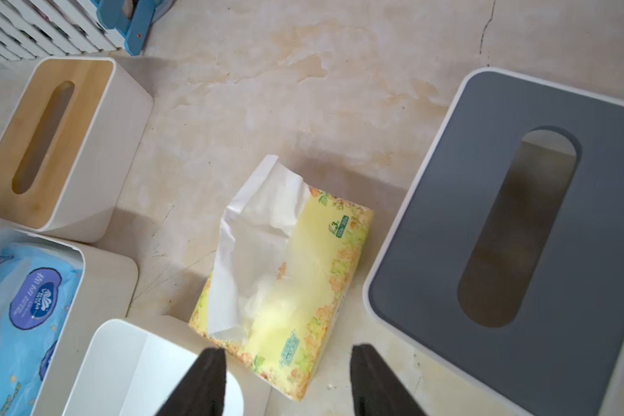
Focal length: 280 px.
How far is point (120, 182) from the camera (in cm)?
31.0
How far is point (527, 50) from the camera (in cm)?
24.6
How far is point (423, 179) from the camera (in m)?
0.181
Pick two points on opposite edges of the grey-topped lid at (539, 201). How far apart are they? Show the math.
Physical span ≈ 17.2 cm
Edges: (474, 382), (580, 90)
Span in the image = sqrt((580 - 474)^2 + (382 - 90)^2) = 311 px
